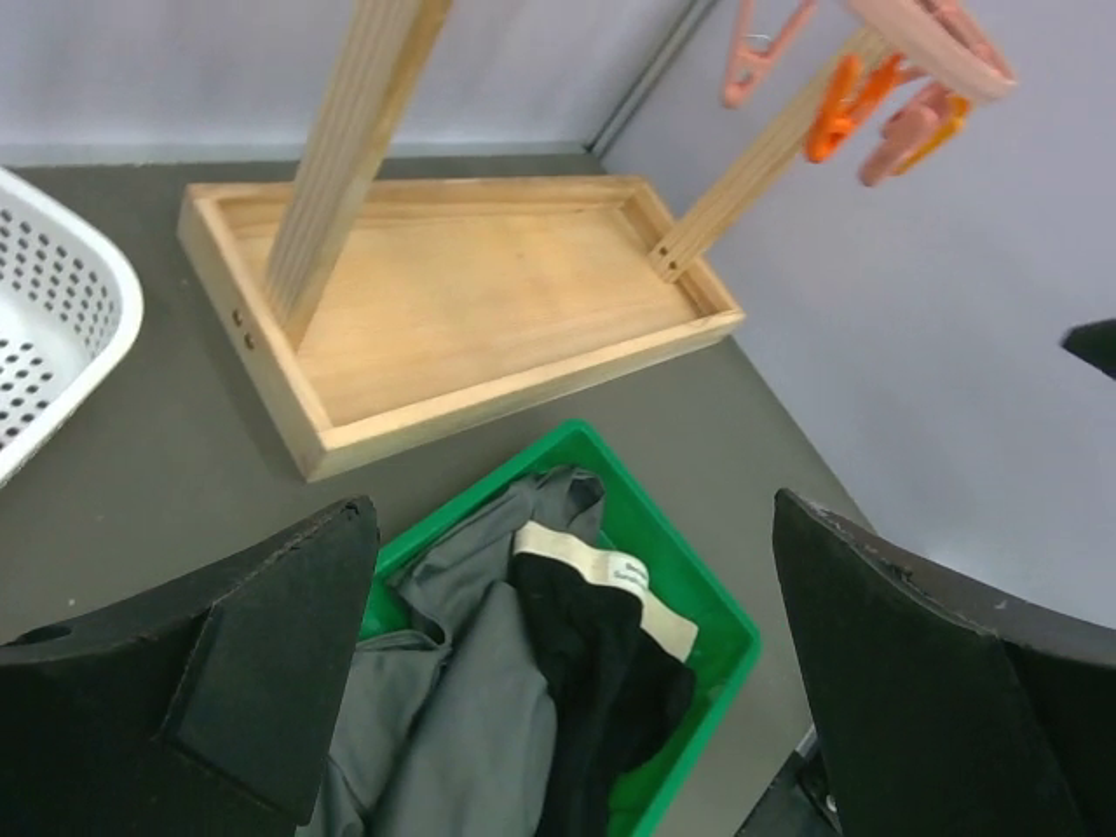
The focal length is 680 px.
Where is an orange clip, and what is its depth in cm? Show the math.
Pixel: (839, 121)
Edges: (830, 81), (866, 119)
Size in the image = sqrt((866 - 830)^2 + (119 - 81)^2) = 52 px
Physical size ≈ 2.9 cm
Distance from the camera = focal length * physical size / size in the image = 680 * 2.9 / 52 = 37.9 cm
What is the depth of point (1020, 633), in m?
0.07
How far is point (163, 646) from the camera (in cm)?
7.3
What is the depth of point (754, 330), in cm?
91.2
